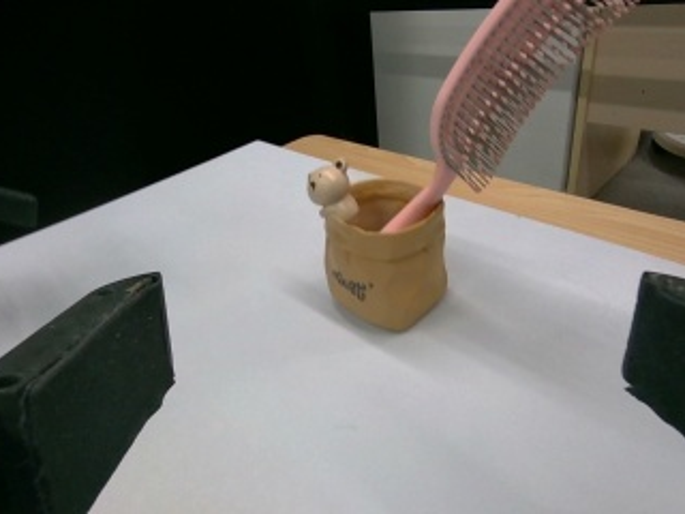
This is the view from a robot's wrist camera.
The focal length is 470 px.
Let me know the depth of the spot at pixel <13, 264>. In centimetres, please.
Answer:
About 46.3 cm.
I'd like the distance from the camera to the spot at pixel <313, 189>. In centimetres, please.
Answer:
Approximately 28.5 cm.
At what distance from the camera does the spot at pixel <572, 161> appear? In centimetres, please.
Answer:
I'd estimate 139.5 cm.
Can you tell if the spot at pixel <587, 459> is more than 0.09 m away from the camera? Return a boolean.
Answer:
true
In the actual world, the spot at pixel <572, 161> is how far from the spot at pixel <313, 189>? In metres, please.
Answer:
I get 1.346 m.
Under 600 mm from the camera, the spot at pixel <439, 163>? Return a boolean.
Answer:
true
